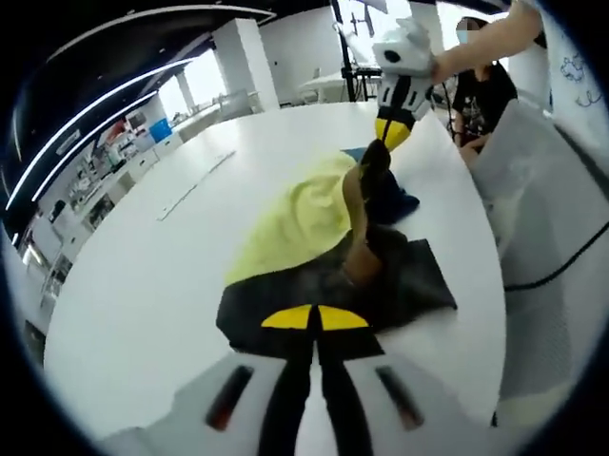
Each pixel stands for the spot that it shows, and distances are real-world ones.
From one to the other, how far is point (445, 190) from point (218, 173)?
1.542ft

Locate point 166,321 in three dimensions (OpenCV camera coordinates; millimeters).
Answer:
(-183, 124, 178)

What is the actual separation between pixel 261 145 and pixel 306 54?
192.89 inches

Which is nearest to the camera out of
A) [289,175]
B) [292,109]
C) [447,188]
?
[447,188]

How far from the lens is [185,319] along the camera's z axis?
0.589 feet

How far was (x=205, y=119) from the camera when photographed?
2310 millimetres

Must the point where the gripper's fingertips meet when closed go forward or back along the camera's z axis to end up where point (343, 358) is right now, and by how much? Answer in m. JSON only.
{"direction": "back", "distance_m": 0.060}

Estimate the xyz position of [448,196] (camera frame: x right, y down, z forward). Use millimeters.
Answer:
(198, -38, 241)

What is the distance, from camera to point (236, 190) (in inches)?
13.94

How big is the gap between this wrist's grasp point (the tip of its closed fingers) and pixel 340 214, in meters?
0.087

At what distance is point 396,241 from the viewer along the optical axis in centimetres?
18.9

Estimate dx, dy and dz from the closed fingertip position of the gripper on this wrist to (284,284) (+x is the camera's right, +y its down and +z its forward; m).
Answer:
(-0.021, 0.001, 0.034)

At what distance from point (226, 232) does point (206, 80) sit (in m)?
6.088

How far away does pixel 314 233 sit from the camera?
0.589 ft

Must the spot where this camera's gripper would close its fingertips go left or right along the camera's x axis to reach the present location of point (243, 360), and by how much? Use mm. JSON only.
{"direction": "left", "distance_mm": 24}

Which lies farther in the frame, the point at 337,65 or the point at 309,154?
the point at 337,65

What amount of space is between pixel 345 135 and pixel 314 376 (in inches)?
18.40

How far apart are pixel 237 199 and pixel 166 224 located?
170mm

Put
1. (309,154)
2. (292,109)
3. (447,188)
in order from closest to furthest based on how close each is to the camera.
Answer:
(447,188), (309,154), (292,109)

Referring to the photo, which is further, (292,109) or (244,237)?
(292,109)

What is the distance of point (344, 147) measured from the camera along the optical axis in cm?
39.3

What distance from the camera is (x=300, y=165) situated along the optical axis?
37.1 centimetres

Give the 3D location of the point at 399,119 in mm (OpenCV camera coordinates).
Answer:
(115, -137, 222)

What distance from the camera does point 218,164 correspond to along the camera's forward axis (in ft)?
1.565

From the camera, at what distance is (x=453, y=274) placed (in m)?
0.163

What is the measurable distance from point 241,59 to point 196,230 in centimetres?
463.9

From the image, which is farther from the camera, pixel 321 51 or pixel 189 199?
pixel 321 51
